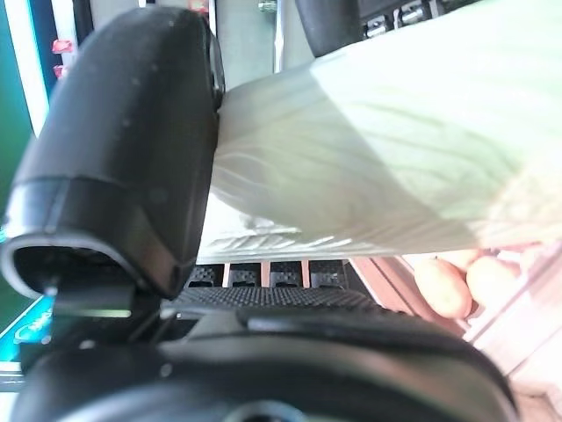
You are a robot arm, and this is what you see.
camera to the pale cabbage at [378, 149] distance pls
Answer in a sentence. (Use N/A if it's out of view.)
Along the camera's viewing axis, the pale cabbage at [378, 149] is 89 millimeters out.

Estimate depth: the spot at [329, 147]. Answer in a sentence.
The image puts the spot at [329, 147] at a depth of 90 millimeters.

